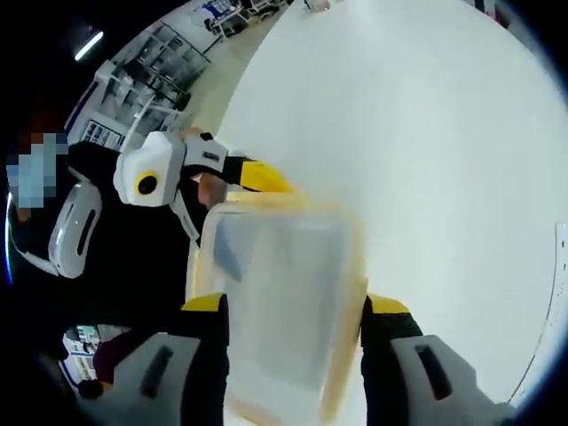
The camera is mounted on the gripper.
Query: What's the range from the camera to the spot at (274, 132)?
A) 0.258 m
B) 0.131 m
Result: A
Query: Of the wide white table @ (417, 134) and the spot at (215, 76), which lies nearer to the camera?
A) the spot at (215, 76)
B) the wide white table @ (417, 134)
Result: B
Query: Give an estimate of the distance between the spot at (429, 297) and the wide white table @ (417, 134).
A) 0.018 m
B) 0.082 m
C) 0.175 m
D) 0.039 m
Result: C
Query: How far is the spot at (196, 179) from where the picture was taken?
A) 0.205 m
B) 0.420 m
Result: A
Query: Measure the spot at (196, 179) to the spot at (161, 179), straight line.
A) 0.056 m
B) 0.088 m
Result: A
